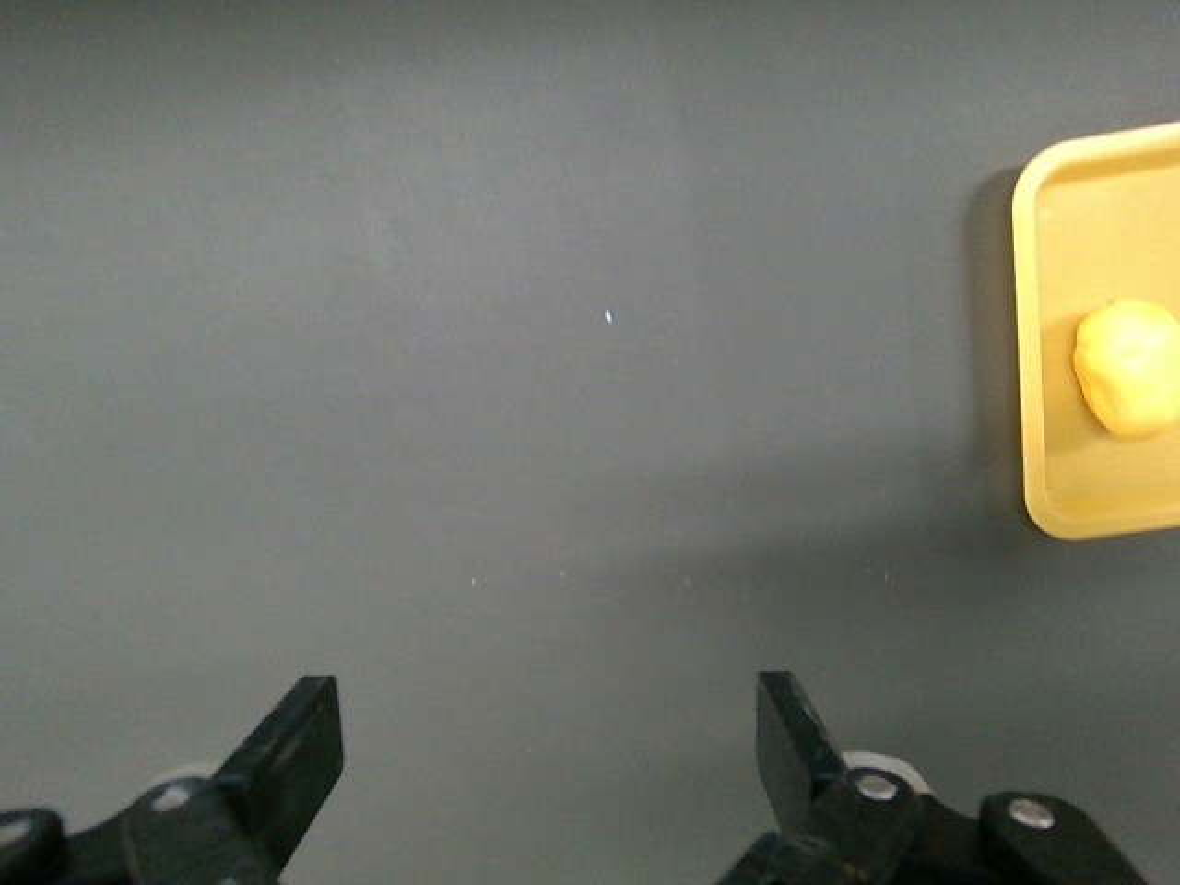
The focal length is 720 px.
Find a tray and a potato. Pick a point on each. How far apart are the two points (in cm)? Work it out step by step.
Tray: pixel (1062, 423), depth ≈ 50.5 cm
Potato: pixel (1129, 367), depth ≈ 44.4 cm
Difference across the image ≈ 3.2 cm
Depth difference = 50.5 − 44.4 = 6.1 cm
Distance = √(difference across the image² + depth difference²) = √(3.2² + 6.1²) = 6.9 cm
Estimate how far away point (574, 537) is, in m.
0.536
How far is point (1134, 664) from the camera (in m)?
0.544
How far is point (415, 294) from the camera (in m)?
0.505
